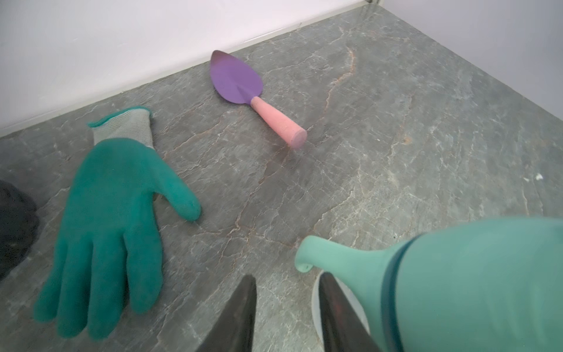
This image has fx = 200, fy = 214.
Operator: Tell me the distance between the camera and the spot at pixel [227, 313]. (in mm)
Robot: 66
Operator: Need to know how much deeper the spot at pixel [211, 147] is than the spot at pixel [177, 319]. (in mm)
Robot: 83
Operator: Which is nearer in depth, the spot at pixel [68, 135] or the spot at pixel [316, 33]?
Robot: spot at pixel [68, 135]
